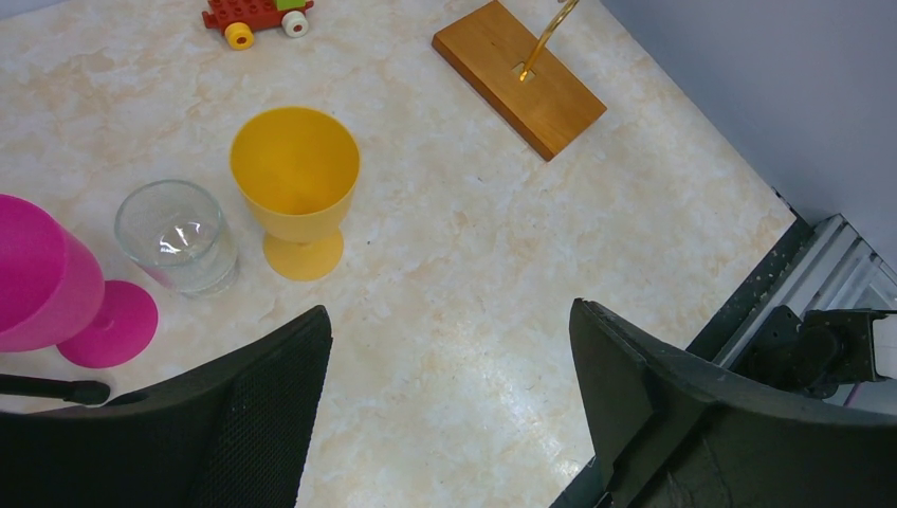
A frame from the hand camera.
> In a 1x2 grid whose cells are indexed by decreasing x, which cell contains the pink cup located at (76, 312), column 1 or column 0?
column 1
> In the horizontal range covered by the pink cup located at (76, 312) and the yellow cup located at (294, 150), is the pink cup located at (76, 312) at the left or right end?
left
